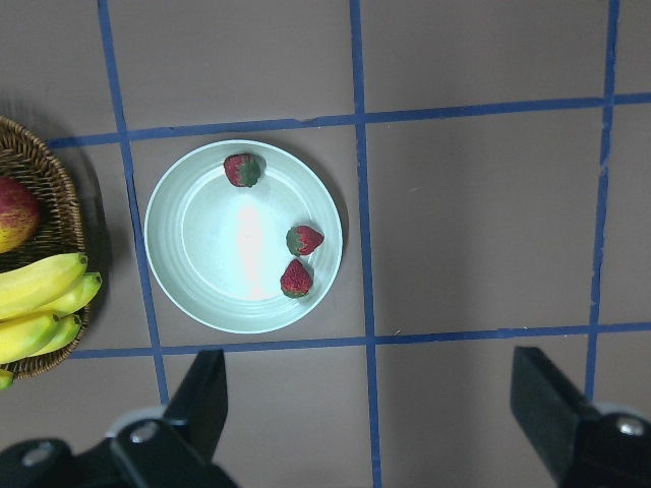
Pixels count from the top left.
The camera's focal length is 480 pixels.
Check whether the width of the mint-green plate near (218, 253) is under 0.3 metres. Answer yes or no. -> yes
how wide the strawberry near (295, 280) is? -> About 0.029 metres across.
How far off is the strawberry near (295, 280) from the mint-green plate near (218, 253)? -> Roughly 0.088 metres.
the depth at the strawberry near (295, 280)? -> The camera is 0.474 metres from the strawberry near (295, 280).
